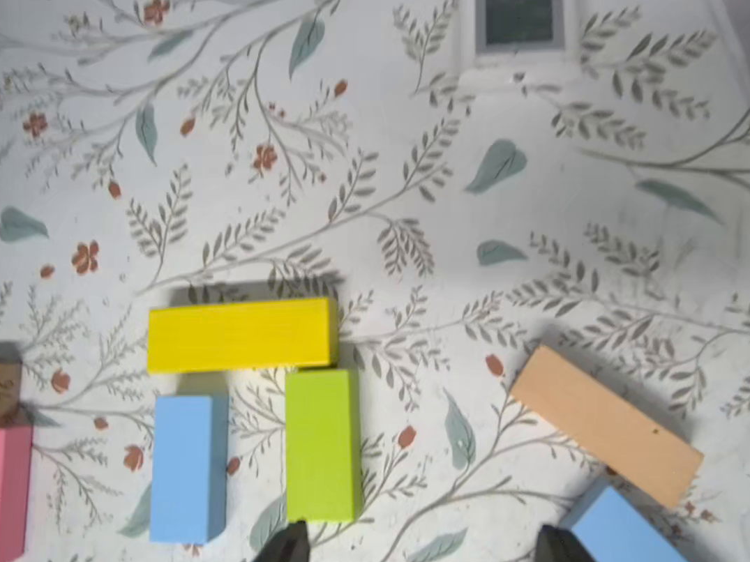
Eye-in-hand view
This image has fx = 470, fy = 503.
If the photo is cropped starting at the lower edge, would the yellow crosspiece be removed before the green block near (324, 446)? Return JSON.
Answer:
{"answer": "no"}
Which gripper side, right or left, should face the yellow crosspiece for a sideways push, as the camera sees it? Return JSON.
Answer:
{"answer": "left"}
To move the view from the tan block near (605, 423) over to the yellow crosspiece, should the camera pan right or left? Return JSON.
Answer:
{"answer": "left"}
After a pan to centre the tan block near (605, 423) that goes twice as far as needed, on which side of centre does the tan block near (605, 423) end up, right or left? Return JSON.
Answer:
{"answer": "left"}
